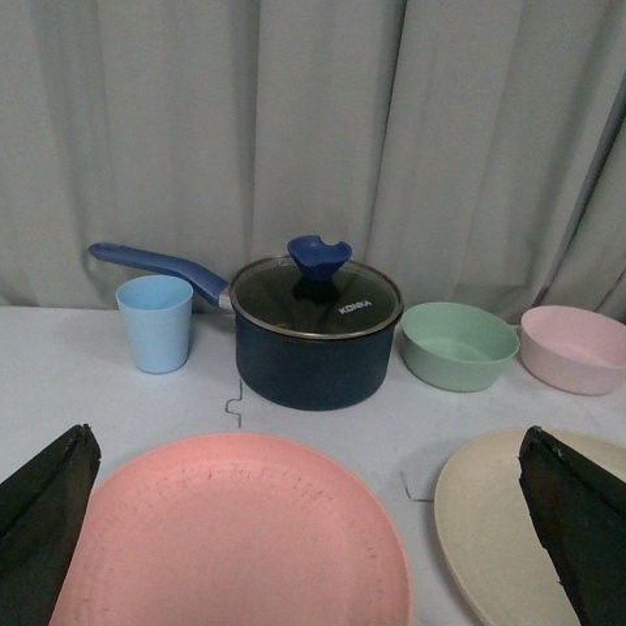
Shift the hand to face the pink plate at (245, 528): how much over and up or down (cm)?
left by 1.1 and down by 25.5

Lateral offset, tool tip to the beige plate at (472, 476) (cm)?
right by 17.0

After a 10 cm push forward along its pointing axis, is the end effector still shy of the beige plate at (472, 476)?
yes

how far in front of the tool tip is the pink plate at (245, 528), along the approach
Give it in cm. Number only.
17.7

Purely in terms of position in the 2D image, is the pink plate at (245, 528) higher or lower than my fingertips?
lower

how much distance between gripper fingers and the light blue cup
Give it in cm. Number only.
43.5

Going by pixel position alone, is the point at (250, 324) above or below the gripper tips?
above

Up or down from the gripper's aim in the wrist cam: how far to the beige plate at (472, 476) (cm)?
down by 24.6

